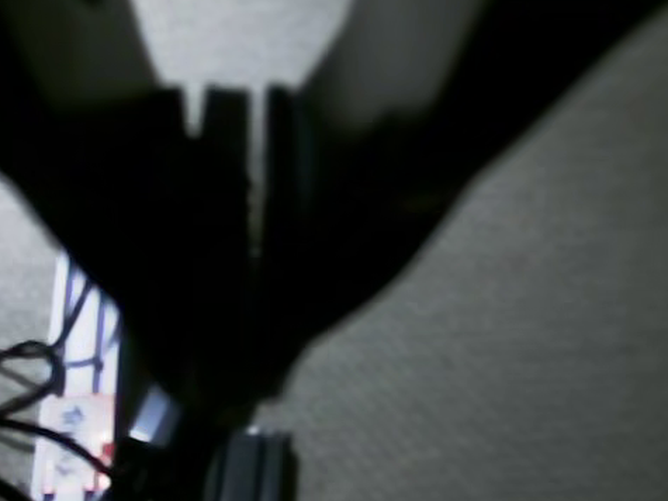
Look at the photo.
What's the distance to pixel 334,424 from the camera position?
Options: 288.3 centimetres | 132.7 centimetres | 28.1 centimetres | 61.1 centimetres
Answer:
61.1 centimetres
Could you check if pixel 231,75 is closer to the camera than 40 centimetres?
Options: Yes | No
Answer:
No
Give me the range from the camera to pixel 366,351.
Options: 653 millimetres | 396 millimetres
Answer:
653 millimetres
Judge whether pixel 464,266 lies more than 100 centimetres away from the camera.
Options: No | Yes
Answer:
No
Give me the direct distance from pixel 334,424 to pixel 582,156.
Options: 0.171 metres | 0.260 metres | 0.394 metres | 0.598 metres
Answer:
0.394 metres
